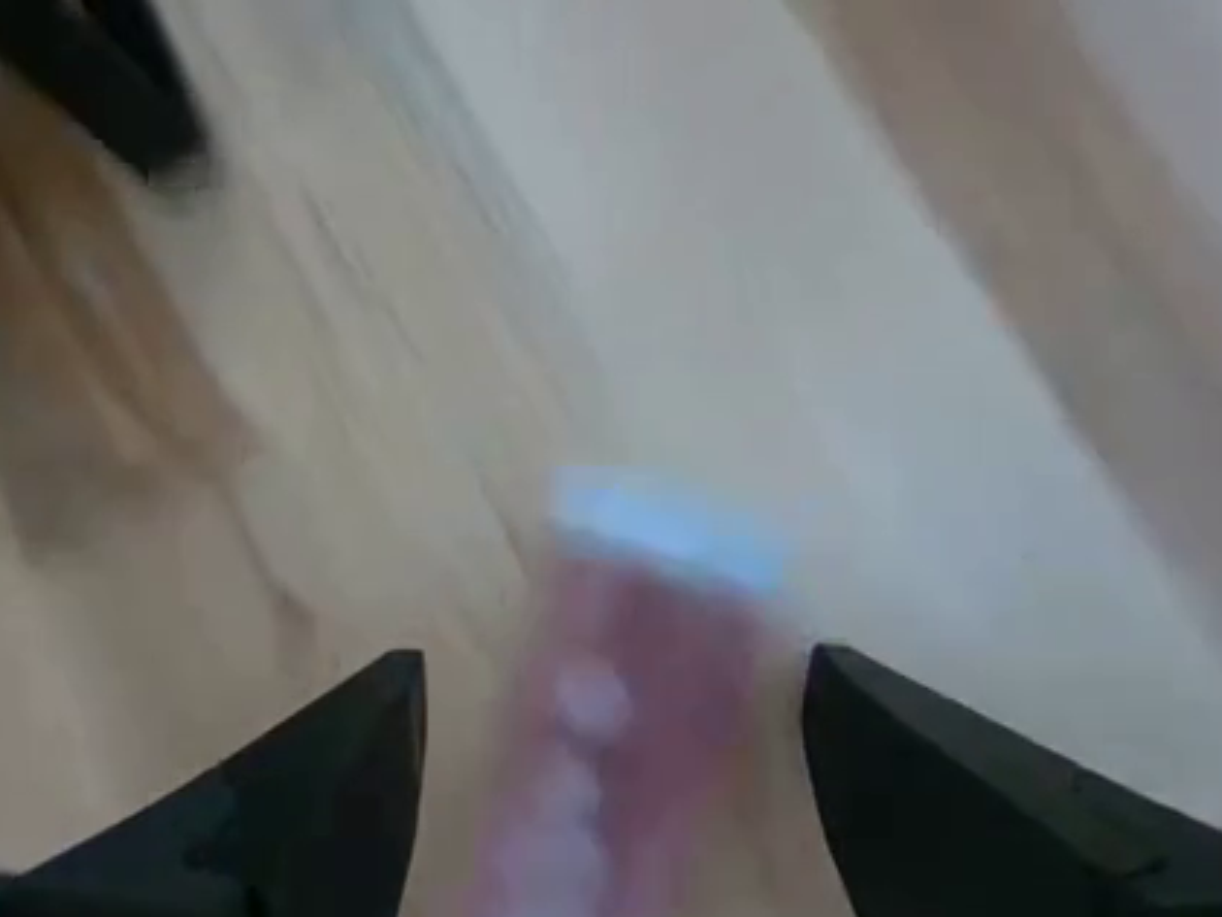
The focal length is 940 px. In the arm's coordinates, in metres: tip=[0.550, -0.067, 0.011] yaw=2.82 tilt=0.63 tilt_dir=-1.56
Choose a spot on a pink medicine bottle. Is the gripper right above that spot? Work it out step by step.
Pink medicine bottle: at (592, 726)
Where the gripper would land: (633, 692)
Offset right in the image ≈ -0.005 m
Offset up in the image ≈ -0.005 m
Image right, in the arm's axes = (cos(yaw), sin(yaw)) = (cos(2.82), sin(2.82)) = (-0.949, 0.316)
Image up, in the arm's axes = (-sin(yaw), cos(yaw)) = (-0.316, -0.949)
Move = offset right × image right + offset up × image up = -0.005 × (-0.949, 0.316) + (-0.005) × (-0.316, -0.949) = (0.006, 0.003) m
Target = tip + move = (0.550, -0.067) + (0.006, 0.003) = (0.556, -0.064) m
Length of the move = √(0.006² + 0.003²) = 0.007 m
Lined up (within 0.02 m)? 0.007 < 0.02, so yes
